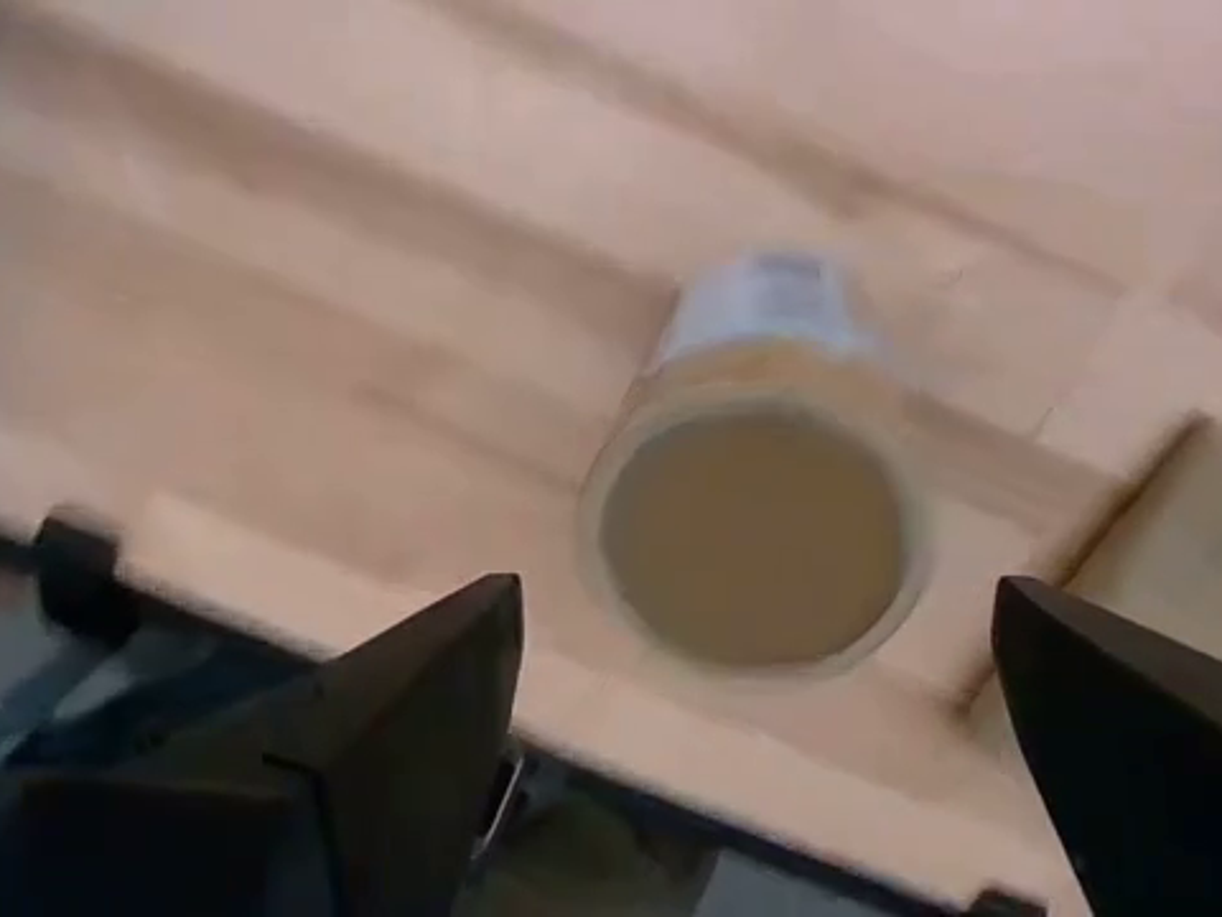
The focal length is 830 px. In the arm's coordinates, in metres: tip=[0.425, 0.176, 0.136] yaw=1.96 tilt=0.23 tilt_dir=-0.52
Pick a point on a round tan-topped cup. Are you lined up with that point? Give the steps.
Round tan-topped cup: at (752, 518)
Spot straight below the gripper: (776, 500)
Offset right in the picture ≈ -0.004 m
Offset up in the picture ≈ -0.004 m
Picture right, in the arm's axes = (cos(yaw), sin(yaw)) = (cos(1.96), sin(1.96)) = (-0.379, 0.925)
Picture up, in the arm's axes = (-sin(yaw), cos(yaw)) = (-0.925, -0.379)
Move = offset right × picture right + offset up × picture up = -0.004 × (-0.379, 0.925) + (-0.004) × (-0.925, -0.379) = (0.005, -0.002) m
New position = tip + move = (0.425, 0.176) + (0.005, -0.002) = (0.430, 0.174) m
Length of the move = √(0.005² + (-0.002)²) = 0.005 m
Lined up (within 0.02 m)? 0.005 < 0.02, so yes
